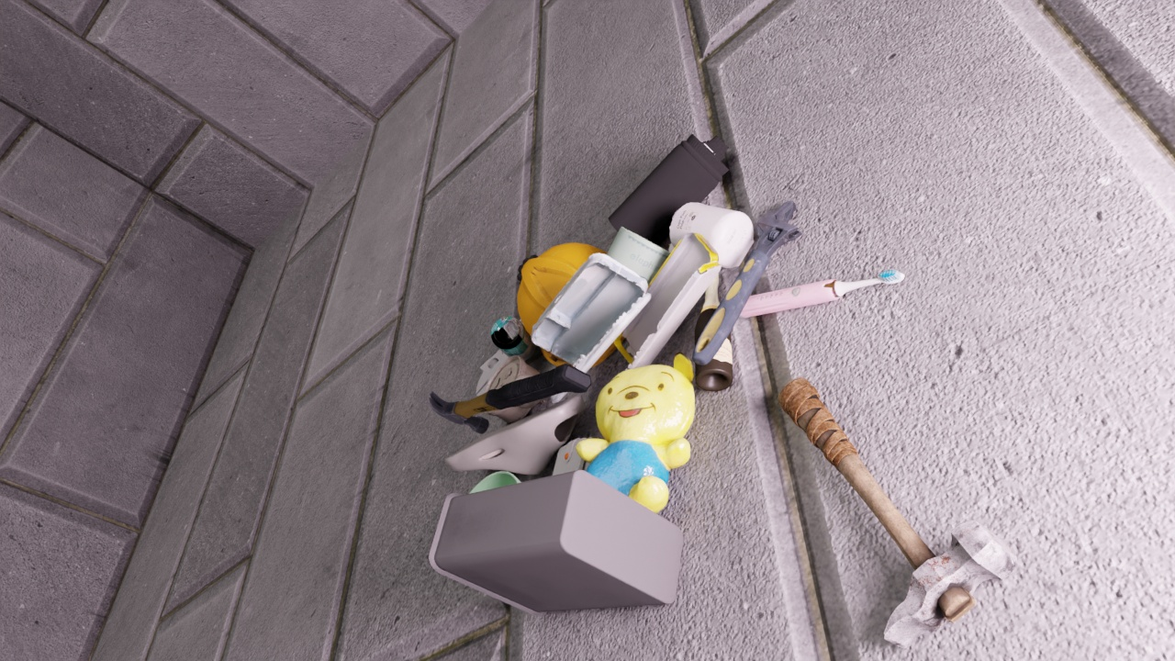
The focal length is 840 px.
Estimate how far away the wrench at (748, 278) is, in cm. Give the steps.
Opposite edges: (795, 206), (693, 354)
True size parallel to the image plane ≈ 22.5 cm
Size in pixels = √((795 - 693)² + (354 - 206)²) = 180 px
Depth = focal length · true size / size in pixels = 840 · 22.5 / 180 = 105.0 cm
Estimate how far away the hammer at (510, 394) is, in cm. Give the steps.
Opposite edges: (436, 412), (590, 381)
True size parallel to the image plane ≈ 22.1 cm
Size in pixels = √((590 - 436)² + (412 - 381)²) = 157 px
Depth = focal length · true size / size in pixels = 840 · 22.1 / 157 = 118.2 cm
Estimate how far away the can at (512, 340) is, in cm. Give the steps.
Opposite edges: (501, 317), (525, 359)
True size parallel to the image plane ≈ 7.8 cm
Size in pixels = √((525 - 501)² + (359 - 317)²) = 48 px
Depth = focal length · true size / size in pixels = 840 · 7.8 / 48 = 136.5 cm
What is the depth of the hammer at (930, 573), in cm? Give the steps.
Opposite edges: (796, 377), (914, 642)
True size parallel to the image plane ≈ 27.5 cm
Size in pixels = √((914 - 796)² + (642 - 377)²) = 290 px
Depth = focal length · true size / size in pixels = 840 · 27.5 / 290 = 79.7 cm
